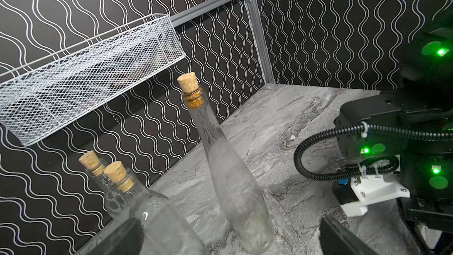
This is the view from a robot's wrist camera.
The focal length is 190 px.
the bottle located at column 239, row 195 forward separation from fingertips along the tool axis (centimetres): 14.6
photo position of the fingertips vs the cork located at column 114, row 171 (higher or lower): lower
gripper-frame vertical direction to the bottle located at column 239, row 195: down
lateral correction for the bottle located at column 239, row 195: right
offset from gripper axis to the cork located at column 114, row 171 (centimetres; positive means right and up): -15.0, -7.1
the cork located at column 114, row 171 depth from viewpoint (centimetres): 23.8
